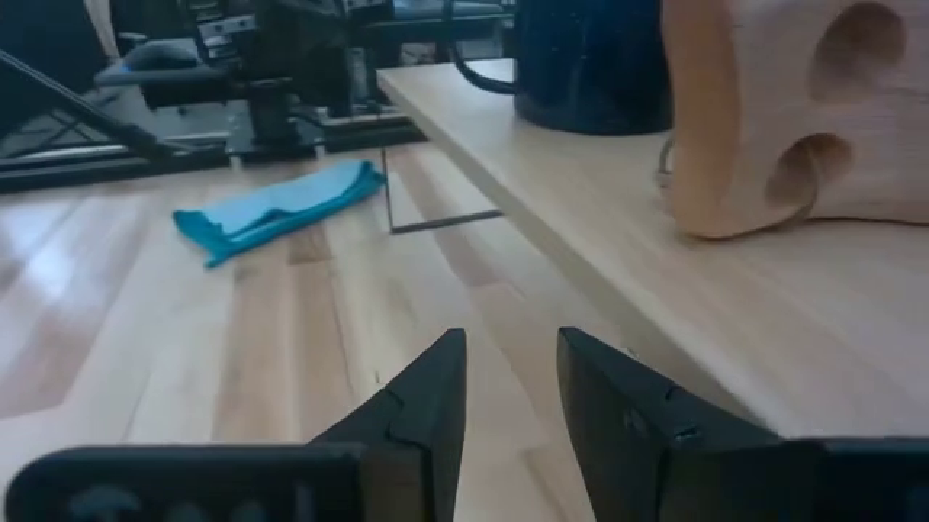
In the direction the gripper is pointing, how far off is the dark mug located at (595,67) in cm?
13.2cm

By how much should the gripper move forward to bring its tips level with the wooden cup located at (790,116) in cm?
3.6cm

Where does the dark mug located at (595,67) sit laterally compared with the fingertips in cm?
right by 4.7cm

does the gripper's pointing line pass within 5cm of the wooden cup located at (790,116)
no

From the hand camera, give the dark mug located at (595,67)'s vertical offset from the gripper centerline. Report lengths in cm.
up by 6.4cm

